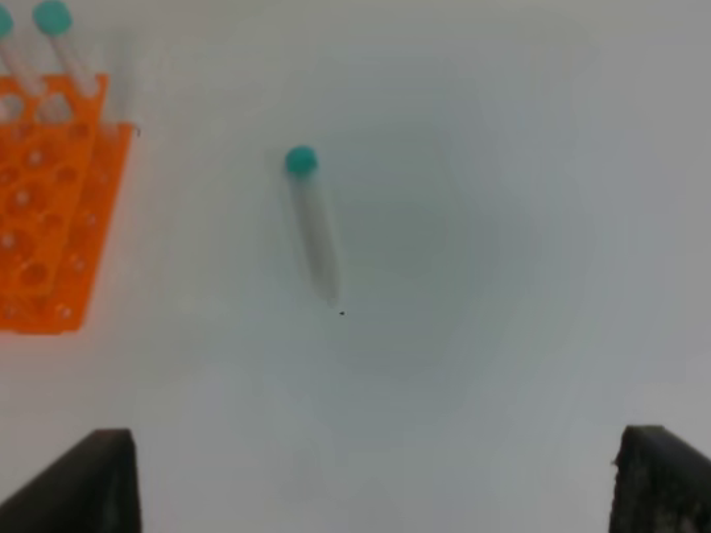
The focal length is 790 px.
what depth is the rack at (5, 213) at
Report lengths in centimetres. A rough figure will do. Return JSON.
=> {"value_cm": 46}
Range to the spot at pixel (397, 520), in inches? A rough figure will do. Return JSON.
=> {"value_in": 16}
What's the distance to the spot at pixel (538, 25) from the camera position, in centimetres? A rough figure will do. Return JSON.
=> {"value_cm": 59}
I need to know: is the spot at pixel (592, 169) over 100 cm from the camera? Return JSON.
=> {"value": false}
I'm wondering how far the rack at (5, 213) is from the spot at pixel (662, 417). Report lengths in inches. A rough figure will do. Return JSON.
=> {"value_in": 15}
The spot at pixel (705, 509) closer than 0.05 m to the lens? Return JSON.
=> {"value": false}
